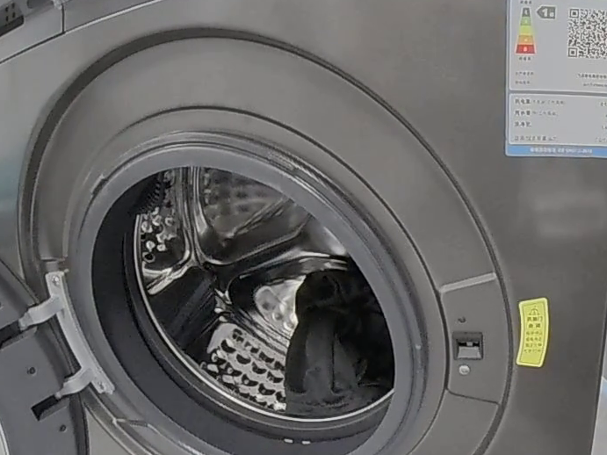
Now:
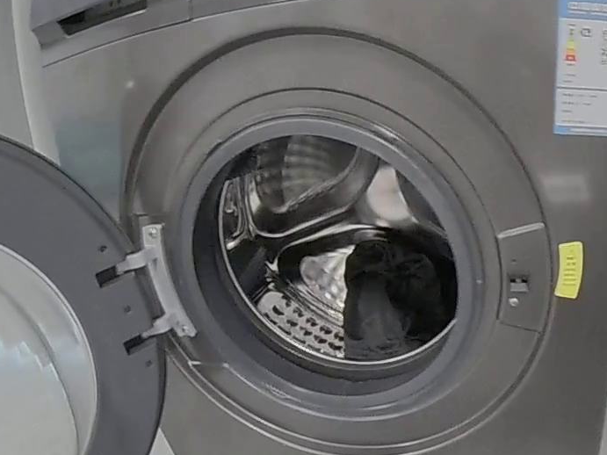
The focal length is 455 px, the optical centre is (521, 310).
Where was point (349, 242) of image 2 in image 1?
[299, 272]
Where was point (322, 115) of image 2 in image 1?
[210, 141]
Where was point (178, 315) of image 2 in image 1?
[94, 371]
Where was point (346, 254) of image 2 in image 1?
[297, 286]
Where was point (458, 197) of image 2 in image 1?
[381, 238]
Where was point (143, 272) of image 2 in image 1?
[50, 326]
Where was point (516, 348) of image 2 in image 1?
[471, 421]
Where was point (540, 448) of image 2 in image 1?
out of view
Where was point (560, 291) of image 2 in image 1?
[521, 356]
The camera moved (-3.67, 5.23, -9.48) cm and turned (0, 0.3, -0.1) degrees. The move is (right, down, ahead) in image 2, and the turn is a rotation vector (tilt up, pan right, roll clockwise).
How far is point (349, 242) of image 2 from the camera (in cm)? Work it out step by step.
Same point in image 1: (299, 272)
Lens distortion: too large to triangulate
Estimated depth ≈ 69.6 cm
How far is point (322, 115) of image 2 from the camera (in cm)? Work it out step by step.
Same point in image 1: (210, 141)
Lens distortion: too large to triangulate
Estimated depth ≈ 34.6 cm
